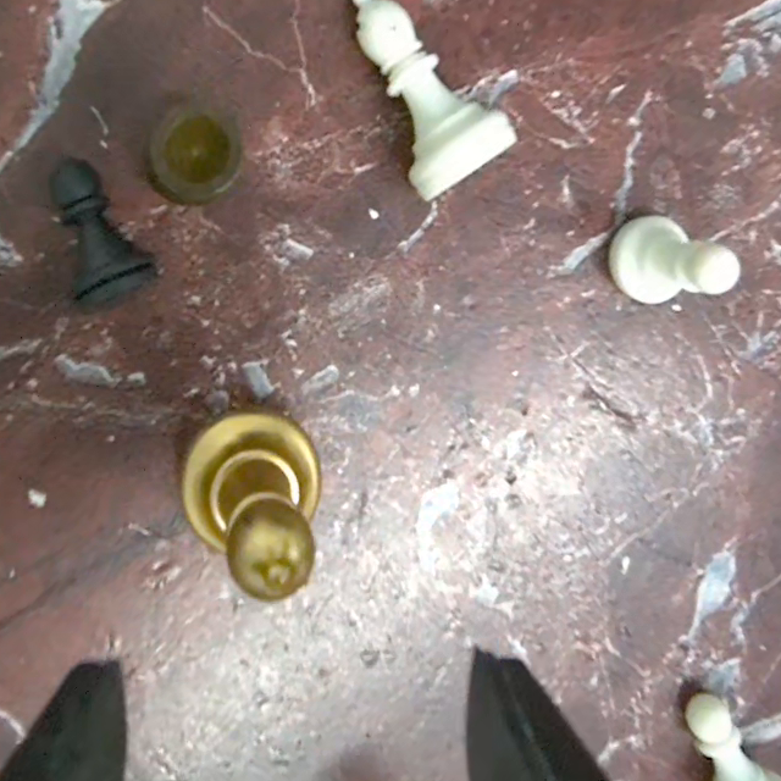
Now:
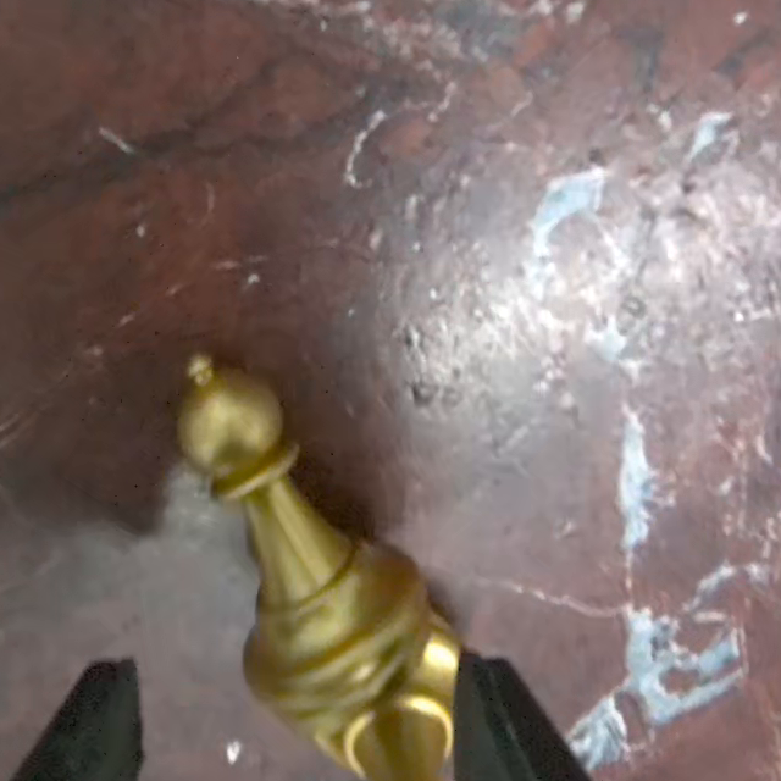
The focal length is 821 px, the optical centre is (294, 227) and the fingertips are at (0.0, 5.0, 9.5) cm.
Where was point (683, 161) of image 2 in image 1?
[504, 465]
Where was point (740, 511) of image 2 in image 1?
[609, 697]
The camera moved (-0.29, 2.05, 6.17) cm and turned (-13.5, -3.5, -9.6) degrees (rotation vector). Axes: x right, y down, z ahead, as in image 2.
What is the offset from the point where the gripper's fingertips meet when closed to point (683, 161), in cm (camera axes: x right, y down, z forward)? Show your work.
Same point in image 1: (504, 465)
Lens distortion: small
Without the rotation = (504, 465) rotated by (13.5, 3.5, 9.6) degrees = (522, 303)
Parallax in x = 522 - 683 = -161 px
Pixels from centre = 522 - 294 = 228 px
Depth = (focal length * move right - pixels from centre * move ahead) / parallax = (821 * (-0.29) - 228 * 6.17) / (-161) = (-238.09 - 1406.76) / (-161) = -1644.85 / (-161) = 10.2 cm
Right of the camera = (x - centre x) * depth / focal length = (683 - 294) * 10.2 / 821 = 4.8 cm
Down from the camera = (y - centre y) * depth / focal length = (161 - 227) * 10.2 / 821 = -0.8 cm
Offset = (right, down, depth) - fingertips = (4.8, -0.8, 10.2) - (0.0, 5.0, 9.5) = (4.8, -5.8, 0.7) cm
Between the fingers? no
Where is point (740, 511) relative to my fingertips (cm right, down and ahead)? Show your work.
Same point in image 1: (609, 697)
Lens distortion: small
Without the rotation = (609, 697) rotated by (13.5, 3.5, 9.6) degrees = (570, 519)
Parallax in x = 570 - 740 = -170 px
Pixels from centre = 570 - 294 = 276 px
Depth = (focal length * move right - pixels from centre * move ahead) / parallax = (821 * (-0.29) - 276 * 6.17) / (-170) = (-238.09 - 1702.92) / (-170) = -1941.01 / (-170) = 11.4 cm
Right of the camera ≈ 6.2 cm
Down from the camera ≈ 3.7 cm
Offset = (right, down, depth) - fingertips = (6.2, 3.7, 11.4) - (0.0, 5.0, 9.5) = (6.2, -1.3, 1.9) cm
Between the fingers? no
